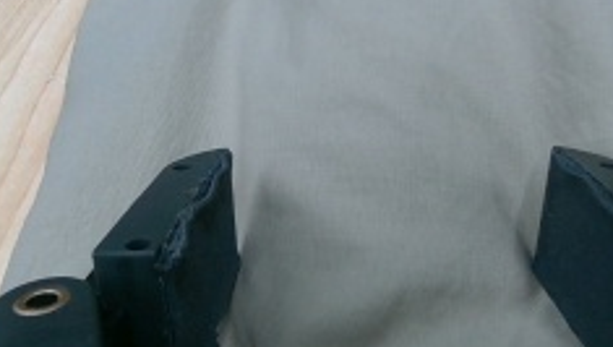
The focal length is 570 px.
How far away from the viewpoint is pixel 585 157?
0.094 m

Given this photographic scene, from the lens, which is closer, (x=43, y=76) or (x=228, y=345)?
(x=228, y=345)

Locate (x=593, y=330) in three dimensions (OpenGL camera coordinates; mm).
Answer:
(46, -25, -86)

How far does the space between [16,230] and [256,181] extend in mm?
71

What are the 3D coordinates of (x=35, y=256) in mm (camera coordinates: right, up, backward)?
(-66, -21, -142)

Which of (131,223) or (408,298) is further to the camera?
(408,298)

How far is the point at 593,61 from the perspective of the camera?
0.439 feet

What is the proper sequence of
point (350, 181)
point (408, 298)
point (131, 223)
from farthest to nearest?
point (350, 181)
point (408, 298)
point (131, 223)

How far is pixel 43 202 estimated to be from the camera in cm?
15.8

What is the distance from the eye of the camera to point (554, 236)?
0.097 m

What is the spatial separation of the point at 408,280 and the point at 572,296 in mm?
30

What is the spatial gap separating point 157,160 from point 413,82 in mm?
71

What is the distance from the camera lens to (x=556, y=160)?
9.7cm

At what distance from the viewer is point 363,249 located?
114mm

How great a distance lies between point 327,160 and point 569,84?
61 mm

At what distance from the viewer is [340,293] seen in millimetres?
107

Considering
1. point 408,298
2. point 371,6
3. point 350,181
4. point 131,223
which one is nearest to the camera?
point 131,223

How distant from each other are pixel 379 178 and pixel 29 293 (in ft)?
0.248

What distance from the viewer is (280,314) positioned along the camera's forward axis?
10.9 centimetres

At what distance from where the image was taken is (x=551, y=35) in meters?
0.146

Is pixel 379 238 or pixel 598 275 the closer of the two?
pixel 598 275

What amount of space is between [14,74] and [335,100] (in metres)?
0.117

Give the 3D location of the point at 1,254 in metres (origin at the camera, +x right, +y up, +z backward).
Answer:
(-0.081, -0.022, -0.156)
